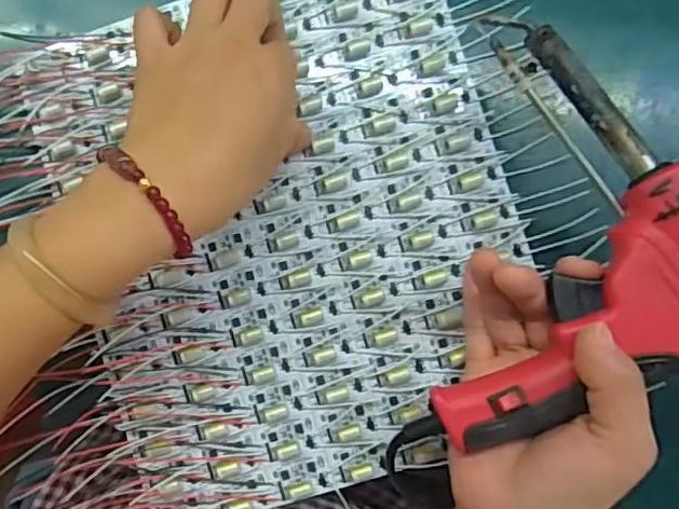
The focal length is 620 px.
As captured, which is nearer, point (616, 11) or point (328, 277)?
point (328, 277)

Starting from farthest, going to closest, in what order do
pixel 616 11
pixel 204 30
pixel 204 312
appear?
1. pixel 616 11
2. pixel 204 312
3. pixel 204 30

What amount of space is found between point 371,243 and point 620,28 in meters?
0.177

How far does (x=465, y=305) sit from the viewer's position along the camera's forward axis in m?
0.357

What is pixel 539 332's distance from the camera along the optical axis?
33.5 cm

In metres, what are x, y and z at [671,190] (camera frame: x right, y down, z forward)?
(0.136, -0.025, 0.308)

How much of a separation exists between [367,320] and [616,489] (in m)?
0.136

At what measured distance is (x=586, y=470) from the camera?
290 millimetres

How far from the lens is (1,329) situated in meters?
0.252

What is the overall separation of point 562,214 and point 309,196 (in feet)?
0.444

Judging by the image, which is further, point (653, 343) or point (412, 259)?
point (412, 259)

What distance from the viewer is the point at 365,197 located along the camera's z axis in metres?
0.362

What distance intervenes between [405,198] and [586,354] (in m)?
0.120

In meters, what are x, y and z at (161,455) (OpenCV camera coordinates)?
(-0.101, 0.114, 0.331)

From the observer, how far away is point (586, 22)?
390 millimetres

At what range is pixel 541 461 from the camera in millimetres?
303

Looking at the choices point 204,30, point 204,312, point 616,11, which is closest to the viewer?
point 204,30

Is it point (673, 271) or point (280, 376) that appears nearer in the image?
point (673, 271)

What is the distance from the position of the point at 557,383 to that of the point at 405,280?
0.094 meters

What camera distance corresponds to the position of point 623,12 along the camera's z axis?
392mm

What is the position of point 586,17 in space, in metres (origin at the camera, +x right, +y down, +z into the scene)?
(0.128, -0.127, 0.390)

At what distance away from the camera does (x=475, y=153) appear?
37.4cm

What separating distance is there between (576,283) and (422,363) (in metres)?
0.089
